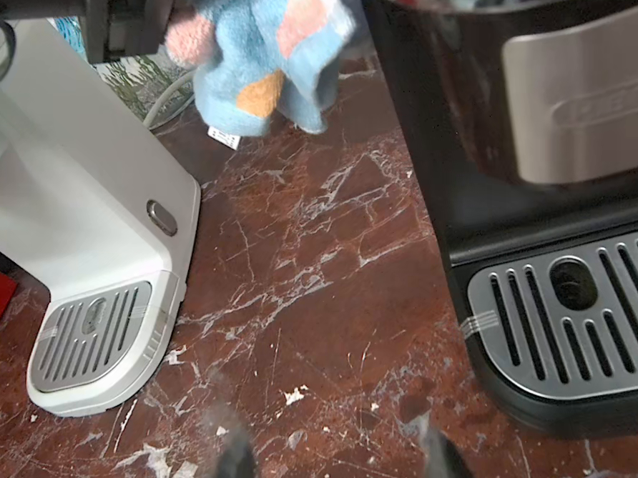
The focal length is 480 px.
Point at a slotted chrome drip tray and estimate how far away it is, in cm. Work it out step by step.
Location: (591, 319)
Edge pixels: (575, 247), (609, 393)
Apparent span = √((609 - 575)² + (393 - 247)²) = 150 px
Physical span ≈ 6.8 cm
Depth = focal length × physical span / apparent span = 480 × 6.8 / 150 = 21.8 cm
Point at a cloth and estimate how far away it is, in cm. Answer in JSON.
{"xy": [262, 40], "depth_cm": 18.8}
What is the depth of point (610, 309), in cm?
23.1
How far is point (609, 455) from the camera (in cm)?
21.6
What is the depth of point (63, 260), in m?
0.381
